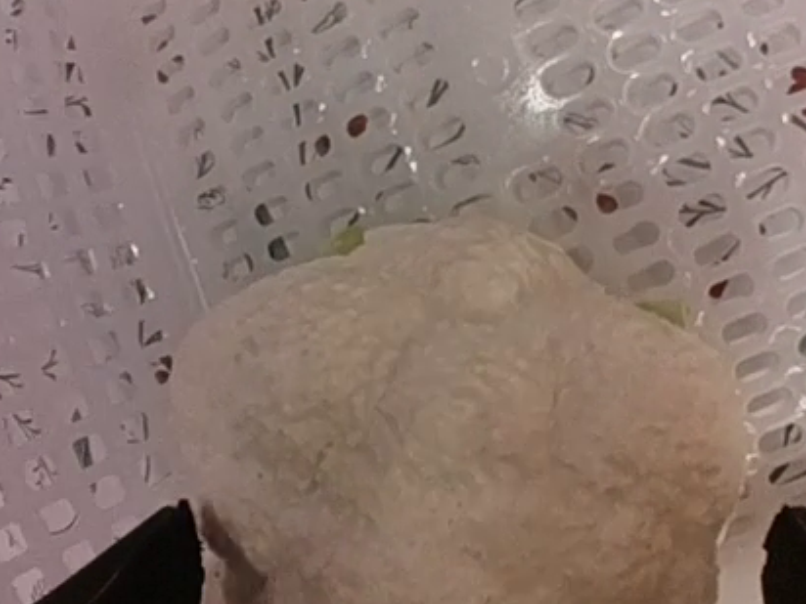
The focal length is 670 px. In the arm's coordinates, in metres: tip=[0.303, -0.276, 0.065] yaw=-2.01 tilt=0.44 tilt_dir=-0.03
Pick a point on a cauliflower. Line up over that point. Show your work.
Cauliflower: at (468, 464)
Spot straight below the gripper: (483, 553)
Gap right in the picture ≈ 0.000 m
Gap up in the picture ≈ 0.020 m
Picture right, in the arm's axes = (cos(yaw), sin(yaw)) = (cos(-2.01), sin(-2.01)) = (-0.425, -0.905)
Picture up, in the arm's axes = (-sin(yaw), cos(yaw)) = (0.905, -0.425)
Move = gap right × picture right + gap up × picture up = 0.000 × (-0.425, -0.905) + 0.020 × (0.905, -0.425) = (0.018, -0.009) m
Goal = tip + move = (0.303, -0.276) + (0.018, -0.009) = (0.321, -0.285) m
Distance to move = √(0.018² + (-0.009)²) = 0.02012 m
Lined up before the move (within 0.02 m)? 0.02012 ≥ 0.02, so no
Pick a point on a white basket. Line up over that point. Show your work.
White basket: at (758, 20)
Spot straight below the gripper: (483, 553)
Gap right in the picture ≈ 0.053 m
Gap up in the picture ≈ 0.094 m
Picture right, in the arm's axes = (cos(yaw), sin(yaw)) = (cos(-2.01), sin(-2.01)) = (-0.425, -0.905)
Picture up, in the arm's axes = (-sin(yaw), cos(yaw)) = (0.905, -0.425)
Move = gap right × picture right + gap up × picture up = 0.053 × (-0.425, -0.905) + 0.094 × (0.905, -0.425) = (0.063, -0.088) m
Goal = tip + move = (0.303, -0.276) + (0.063, -0.088) = (0.366, -0.364) m
Distance to move = √(0.063² + (-0.088)²) = 0.108 m
Lined up before the move (within 0.02 m)? 0.108 ≥ 0.02, so no
